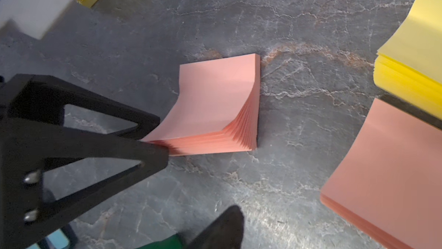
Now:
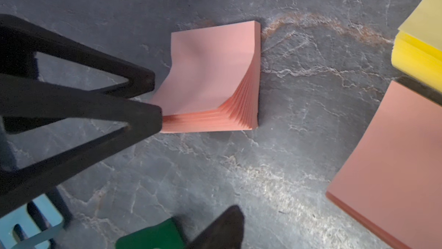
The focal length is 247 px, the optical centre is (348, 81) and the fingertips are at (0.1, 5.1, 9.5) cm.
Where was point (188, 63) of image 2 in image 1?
[194, 92]
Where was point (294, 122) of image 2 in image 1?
[291, 139]
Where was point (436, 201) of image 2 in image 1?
[415, 200]
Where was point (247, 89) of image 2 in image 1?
[248, 113]
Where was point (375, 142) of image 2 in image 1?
[363, 152]
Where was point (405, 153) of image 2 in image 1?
[388, 160]
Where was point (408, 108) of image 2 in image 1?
[390, 121]
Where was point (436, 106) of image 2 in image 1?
[414, 119]
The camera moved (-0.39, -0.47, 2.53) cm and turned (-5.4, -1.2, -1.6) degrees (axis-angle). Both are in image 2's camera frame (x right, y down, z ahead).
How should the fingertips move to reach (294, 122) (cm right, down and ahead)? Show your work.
Same point in image 1: (291, 139)
Lens distortion: small, but non-square pixels can throw off triangulation
Estimated depth: about 17.5 cm
Right of the camera: about -3.8 cm
Down from the camera: about 2.7 cm
Offset = (right, down, depth) - fingertips = (-3.8, 2.7, 17.5) - (0.1, 5.1, 9.5) = (-3.9, -2.4, 8.0) cm
Between the fingers? no
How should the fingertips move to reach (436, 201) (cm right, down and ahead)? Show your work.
Same point in image 1: (415, 200)
Lens distortion: small
Corrected for the turn = (415, 200) rotated by (5.4, 1.2, 1.6) degrees = (415, 175)
Shift in y = 175 - 201 = -26 px
Pixels from centre = 175 - 81 = 94 px
Depth = (focal length * move down - pixels from centre * move ahead) / shift = (247 * (-0.47) - 94 * 2.53) / (-26) = (-116.09 - 237.82) / (-26) = -353.91 / (-26) = 13.6 cm
Right of the camera: about 4.9 cm
Down from the camera: about 6.1 cm
Offset = (right, down, depth) - fingertips = (4.9, 6.1, 13.6) - (0.1, 5.1, 9.5) = (4.8, 1.0, 4.1) cm
Between the fingers? no
